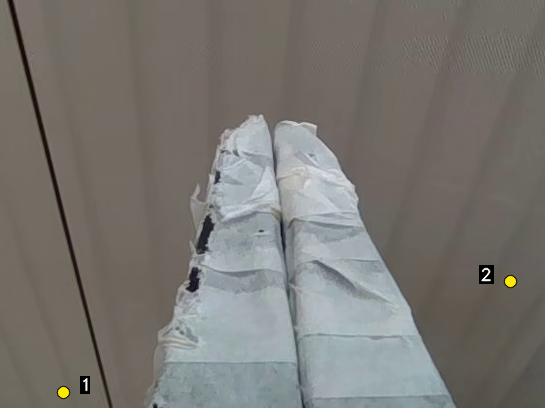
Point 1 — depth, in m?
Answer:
0.64 m.
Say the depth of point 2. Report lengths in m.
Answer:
0.53 m.
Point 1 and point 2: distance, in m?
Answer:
0.44 m.
